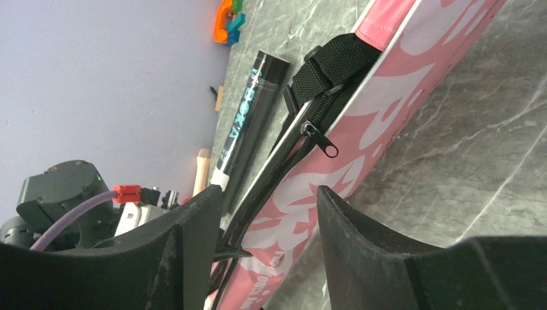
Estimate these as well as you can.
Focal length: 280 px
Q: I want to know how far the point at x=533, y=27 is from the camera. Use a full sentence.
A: Looking through the camera, the point at x=533, y=27 is about 271 mm away.
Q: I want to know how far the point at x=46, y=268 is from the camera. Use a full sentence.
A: Looking through the camera, the point at x=46, y=268 is about 41 mm away.
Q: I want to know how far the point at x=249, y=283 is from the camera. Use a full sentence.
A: Looking through the camera, the point at x=249, y=283 is about 391 mm away.
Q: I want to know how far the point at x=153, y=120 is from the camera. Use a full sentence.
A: Looking through the camera, the point at x=153, y=120 is about 768 mm away.
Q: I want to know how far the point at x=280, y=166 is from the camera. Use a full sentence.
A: Looking through the camera, the point at x=280, y=166 is about 210 mm away.
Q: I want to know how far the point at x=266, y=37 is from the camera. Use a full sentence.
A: Looking through the camera, the point at x=266, y=37 is about 664 mm away.
